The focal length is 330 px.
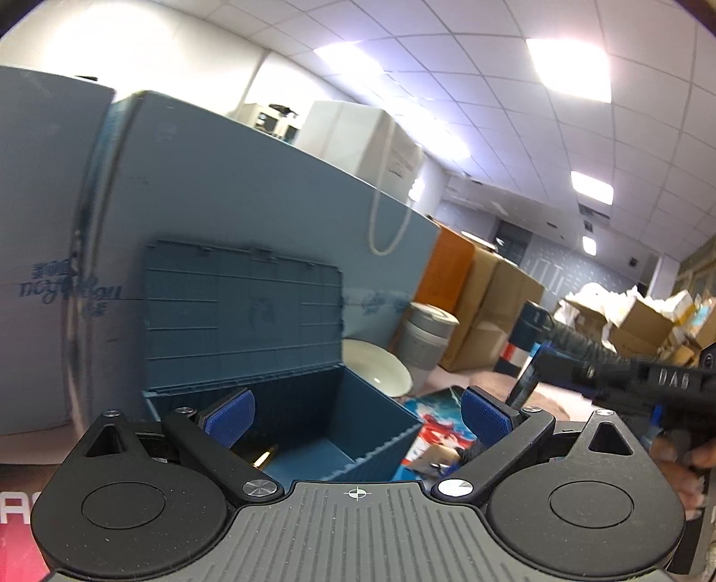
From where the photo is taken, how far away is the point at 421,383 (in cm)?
53.7

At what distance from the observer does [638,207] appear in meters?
2.87

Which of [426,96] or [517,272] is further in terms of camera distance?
[426,96]

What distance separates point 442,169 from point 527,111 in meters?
3.16

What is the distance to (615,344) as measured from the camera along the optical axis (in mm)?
1462

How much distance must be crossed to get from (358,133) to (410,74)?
3.39m

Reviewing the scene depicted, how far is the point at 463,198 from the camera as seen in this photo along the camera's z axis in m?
5.65

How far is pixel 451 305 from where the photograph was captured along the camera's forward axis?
696mm

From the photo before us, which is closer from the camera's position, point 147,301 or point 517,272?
point 147,301

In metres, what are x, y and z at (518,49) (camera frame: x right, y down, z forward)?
(1.139, -1.858, 1.643)

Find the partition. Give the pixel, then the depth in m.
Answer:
(269,193), 0.242 m

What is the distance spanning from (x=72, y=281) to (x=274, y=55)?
4230mm

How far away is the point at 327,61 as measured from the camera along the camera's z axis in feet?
10.00

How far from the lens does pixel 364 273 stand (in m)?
0.39

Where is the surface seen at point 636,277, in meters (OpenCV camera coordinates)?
(4.932, -0.560, 4.435)

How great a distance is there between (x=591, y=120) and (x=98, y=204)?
3205 millimetres

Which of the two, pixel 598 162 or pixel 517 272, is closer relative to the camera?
pixel 517 272

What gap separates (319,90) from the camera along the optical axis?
3.65 meters

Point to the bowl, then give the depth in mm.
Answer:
[376,367], 400 mm
